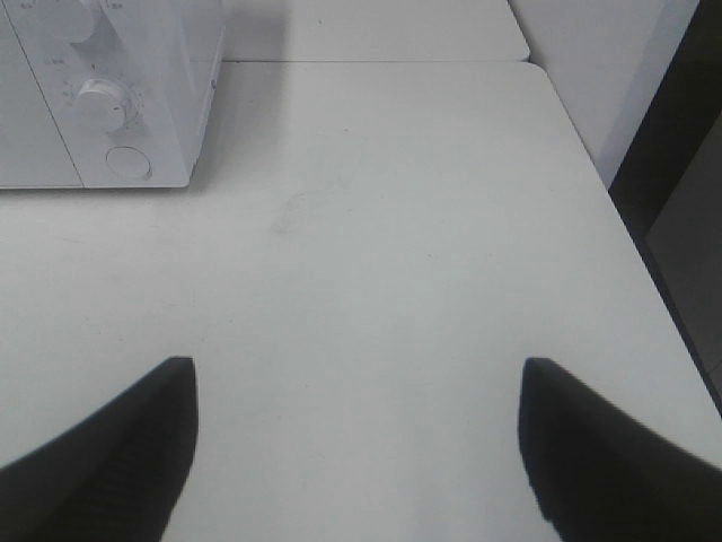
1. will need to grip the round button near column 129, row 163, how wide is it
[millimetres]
35mm
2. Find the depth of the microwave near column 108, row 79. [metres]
0.431m
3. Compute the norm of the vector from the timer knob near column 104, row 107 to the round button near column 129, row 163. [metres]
0.069m
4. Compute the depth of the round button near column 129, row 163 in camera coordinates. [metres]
0.490m
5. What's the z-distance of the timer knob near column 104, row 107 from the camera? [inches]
16.9in
